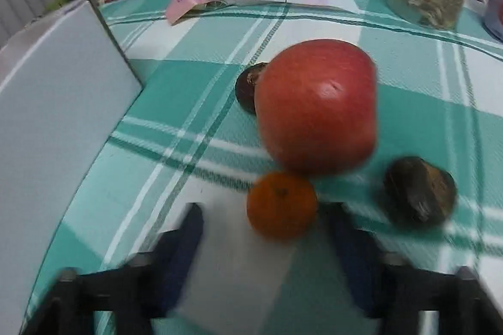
Please work out how wide the small orange mandarin is. (in centimetres)
=> Close to 3.1 cm.
Tell me the distance from the viewpoint to the red apple seen at 316,94. (in centimetres)
=> The camera is 9.6 cm from the red apple seen at 316,94.
